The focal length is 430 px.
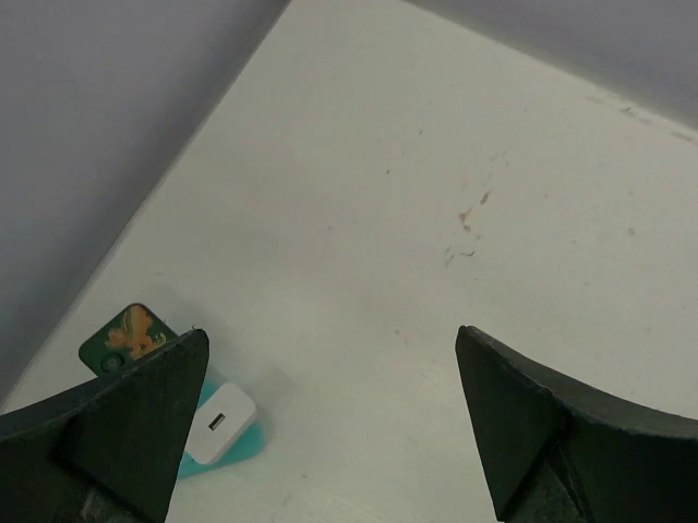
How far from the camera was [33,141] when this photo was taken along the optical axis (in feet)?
1.051

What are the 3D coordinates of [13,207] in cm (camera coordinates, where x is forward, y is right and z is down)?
(33.2, -27.0, -4.5)

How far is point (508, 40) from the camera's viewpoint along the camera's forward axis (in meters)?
0.519

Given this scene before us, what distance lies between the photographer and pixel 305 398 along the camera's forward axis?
0.390m

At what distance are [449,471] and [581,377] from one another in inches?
6.21

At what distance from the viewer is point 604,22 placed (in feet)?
1.531

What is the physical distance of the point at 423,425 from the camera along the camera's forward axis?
0.390 m

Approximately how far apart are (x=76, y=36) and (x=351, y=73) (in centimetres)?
27.3

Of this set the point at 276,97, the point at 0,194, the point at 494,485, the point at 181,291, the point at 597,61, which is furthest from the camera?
the point at 597,61

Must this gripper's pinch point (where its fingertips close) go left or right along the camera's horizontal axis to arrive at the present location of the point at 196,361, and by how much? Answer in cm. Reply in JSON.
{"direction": "left", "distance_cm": 4.3}

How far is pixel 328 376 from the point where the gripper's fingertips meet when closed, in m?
0.262

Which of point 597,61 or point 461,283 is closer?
point 461,283

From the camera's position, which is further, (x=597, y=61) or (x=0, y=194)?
(x=597, y=61)

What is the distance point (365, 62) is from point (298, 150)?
140mm

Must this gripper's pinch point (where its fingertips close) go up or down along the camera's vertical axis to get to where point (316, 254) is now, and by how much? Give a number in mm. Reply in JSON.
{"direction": "up", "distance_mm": 35}

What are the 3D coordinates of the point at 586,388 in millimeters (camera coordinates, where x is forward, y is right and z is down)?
(92, 50, 27)

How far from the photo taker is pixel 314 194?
0.445 m

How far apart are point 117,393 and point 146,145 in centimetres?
41.3

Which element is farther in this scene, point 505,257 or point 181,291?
point 505,257

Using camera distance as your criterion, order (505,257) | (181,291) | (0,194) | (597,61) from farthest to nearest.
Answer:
(597,61), (505,257), (181,291), (0,194)

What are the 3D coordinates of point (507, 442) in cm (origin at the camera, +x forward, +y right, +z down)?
(10.3, 3.7, 4.3)

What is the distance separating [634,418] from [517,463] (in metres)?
0.034

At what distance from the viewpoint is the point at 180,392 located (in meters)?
0.124

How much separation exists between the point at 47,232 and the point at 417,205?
0.349 metres

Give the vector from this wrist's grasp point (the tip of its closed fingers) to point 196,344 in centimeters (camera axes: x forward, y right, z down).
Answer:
(-1.1, -4.4, 0.2)

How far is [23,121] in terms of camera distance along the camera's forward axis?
1.006 ft

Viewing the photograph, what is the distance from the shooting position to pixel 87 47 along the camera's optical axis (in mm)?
326
